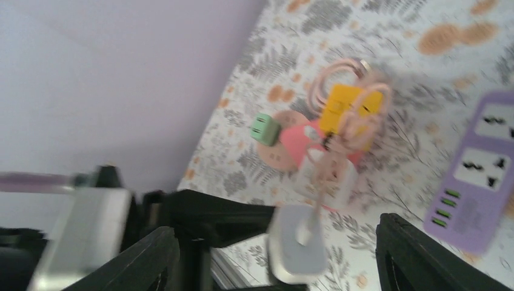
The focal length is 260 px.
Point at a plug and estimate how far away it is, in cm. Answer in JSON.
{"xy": [265, 131], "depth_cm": 39.8}
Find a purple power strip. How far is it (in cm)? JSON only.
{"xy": [463, 216], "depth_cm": 24.2}
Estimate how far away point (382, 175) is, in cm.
33.7
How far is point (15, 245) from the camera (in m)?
0.200
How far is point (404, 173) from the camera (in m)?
0.319
